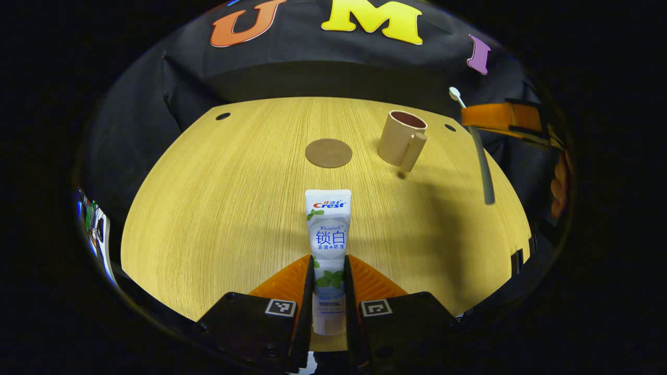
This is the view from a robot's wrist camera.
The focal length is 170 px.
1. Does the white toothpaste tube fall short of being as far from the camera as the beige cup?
yes
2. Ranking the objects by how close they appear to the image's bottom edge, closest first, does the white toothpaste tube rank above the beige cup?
yes
